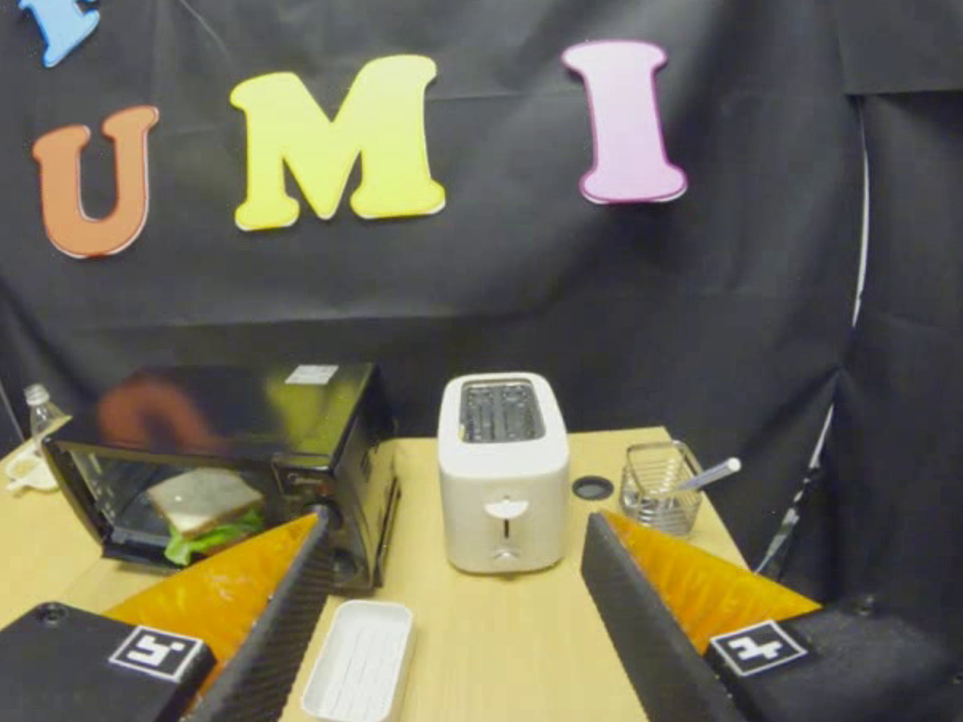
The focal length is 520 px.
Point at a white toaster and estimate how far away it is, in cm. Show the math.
Position in the image: (504, 451)
Endpoints: (440, 473), (568, 473)
Span in pixels = 568 - 440 = 128 px
Real span ≈ 10.9 cm
Depth = focal length · real span / span in pixels = 520 · 10.9 / 128 = 44.3 cm
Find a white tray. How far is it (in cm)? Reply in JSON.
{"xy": [362, 659], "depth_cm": 34.5}
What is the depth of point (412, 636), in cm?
35.6
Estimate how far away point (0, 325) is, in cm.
90.3
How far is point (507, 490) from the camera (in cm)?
41.3
